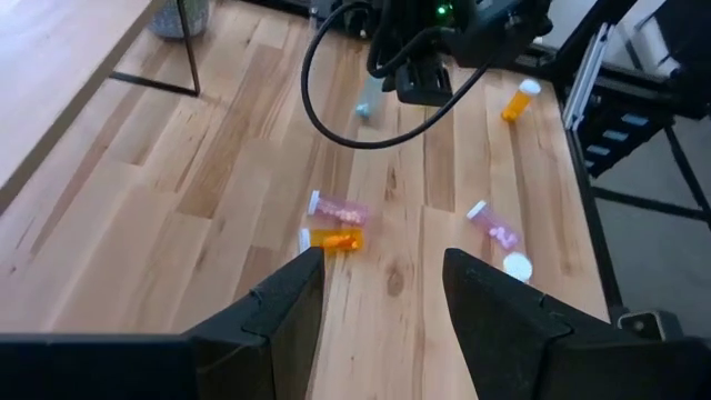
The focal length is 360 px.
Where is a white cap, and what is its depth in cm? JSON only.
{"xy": [517, 265], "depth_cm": 34.3}
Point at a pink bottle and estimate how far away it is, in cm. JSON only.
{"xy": [327, 207], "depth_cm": 40.3}
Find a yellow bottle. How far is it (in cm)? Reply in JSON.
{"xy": [529, 88], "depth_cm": 49.3}
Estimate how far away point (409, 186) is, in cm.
44.1
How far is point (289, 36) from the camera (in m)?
0.54
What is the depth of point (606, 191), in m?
1.74
